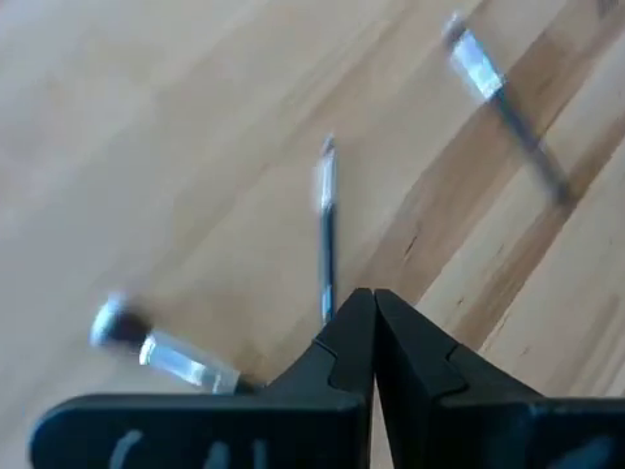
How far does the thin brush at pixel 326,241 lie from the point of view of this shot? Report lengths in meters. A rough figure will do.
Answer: 0.23
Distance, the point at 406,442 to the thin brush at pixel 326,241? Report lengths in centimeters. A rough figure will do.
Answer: 16
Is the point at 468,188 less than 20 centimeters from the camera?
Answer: Nope.
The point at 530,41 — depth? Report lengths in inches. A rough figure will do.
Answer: 11
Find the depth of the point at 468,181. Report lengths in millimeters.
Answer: 248
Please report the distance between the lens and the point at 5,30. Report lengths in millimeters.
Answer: 229
